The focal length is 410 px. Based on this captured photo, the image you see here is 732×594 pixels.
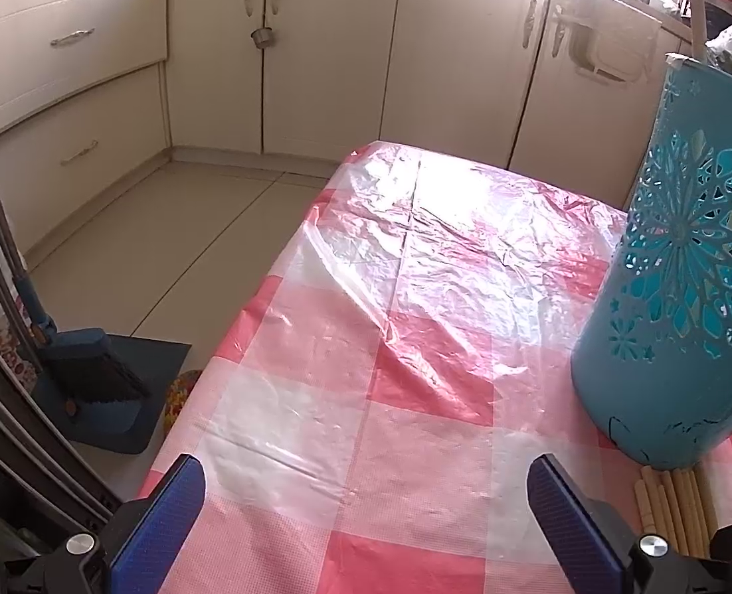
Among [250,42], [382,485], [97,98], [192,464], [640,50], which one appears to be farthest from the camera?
[250,42]

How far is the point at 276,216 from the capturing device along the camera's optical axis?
1.077 metres

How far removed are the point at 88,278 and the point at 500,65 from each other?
1155 mm

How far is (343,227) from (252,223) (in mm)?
852

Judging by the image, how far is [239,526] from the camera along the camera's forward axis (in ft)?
0.375

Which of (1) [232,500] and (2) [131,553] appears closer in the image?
(2) [131,553]

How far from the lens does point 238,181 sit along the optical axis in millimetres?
1216

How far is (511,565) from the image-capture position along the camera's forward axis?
11.3cm

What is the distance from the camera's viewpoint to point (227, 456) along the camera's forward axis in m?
0.134

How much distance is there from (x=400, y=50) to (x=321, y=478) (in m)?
1.081

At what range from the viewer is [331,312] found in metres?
0.196

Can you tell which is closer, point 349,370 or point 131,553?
point 131,553

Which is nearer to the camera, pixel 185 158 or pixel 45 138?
pixel 45 138

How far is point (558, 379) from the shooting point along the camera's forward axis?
183 millimetres

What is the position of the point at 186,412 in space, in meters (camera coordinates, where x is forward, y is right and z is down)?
(0.144, -0.070, 0.044)

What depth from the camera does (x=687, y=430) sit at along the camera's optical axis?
0.125 m

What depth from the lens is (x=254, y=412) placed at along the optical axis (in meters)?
0.150

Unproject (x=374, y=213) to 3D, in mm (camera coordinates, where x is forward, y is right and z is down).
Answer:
(273, 6, -57)

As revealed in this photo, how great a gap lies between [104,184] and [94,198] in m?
0.053

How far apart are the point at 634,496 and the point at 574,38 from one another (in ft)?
3.369

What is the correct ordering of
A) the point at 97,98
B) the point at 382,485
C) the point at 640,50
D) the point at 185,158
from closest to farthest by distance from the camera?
the point at 382,485 → the point at 640,50 → the point at 97,98 → the point at 185,158

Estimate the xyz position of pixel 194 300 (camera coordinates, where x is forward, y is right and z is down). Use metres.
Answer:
(0.816, -0.362, 0.001)
